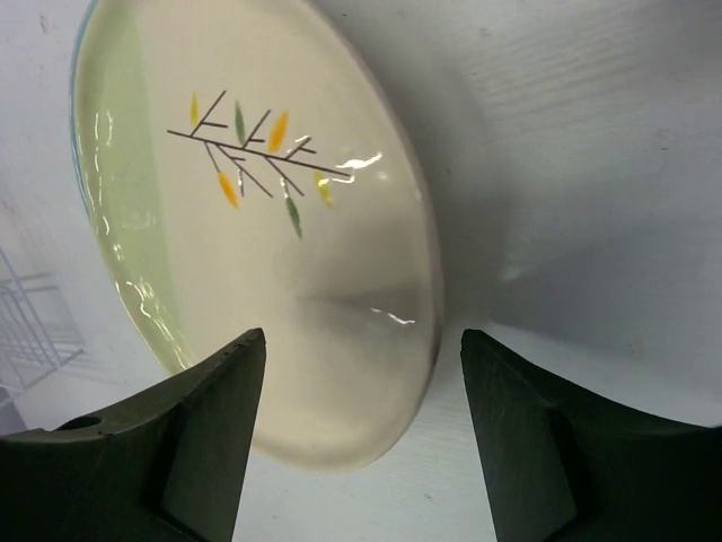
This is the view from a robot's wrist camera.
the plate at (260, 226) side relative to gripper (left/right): Left.
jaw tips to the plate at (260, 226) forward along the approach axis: 63 mm.
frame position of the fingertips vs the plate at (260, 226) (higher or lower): Lower.
